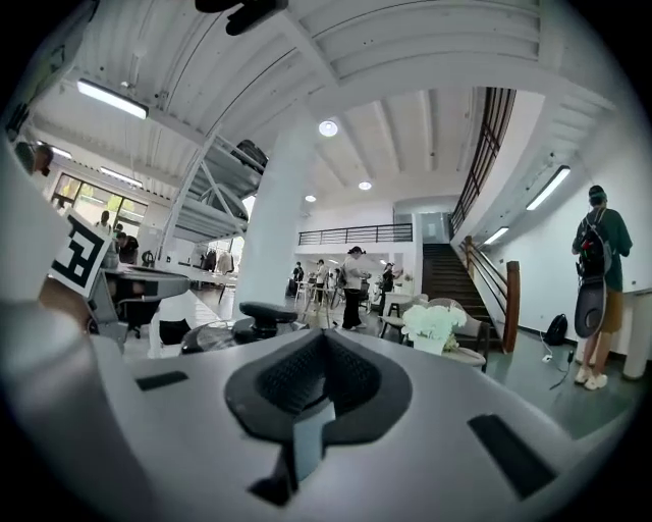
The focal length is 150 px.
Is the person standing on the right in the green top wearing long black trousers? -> No, they're wearing tan shorts.
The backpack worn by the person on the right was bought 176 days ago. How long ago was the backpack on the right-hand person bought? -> It was bought 176 days ago.
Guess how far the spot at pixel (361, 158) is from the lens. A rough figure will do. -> Close to 18 feet.
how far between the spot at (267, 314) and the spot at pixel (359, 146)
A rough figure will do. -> The distance is about 21 feet.
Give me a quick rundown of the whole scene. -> It's a wide fisheye view of a bright, white, high-ceilinged indoor space with a staircase and a railed upper level at the back. Several people are standing around, including one on the right carrying a backpack, and there are chairs and tables about. The robot's own grey body and dark gripper parts fill the foreground.
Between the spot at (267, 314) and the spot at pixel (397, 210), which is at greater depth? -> That would be the spot at pixel (397, 210).
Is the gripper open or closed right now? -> I can't tell for sure, since the dark fingertip parts at the bottom centre don't clearly show whether there's a gap between them.
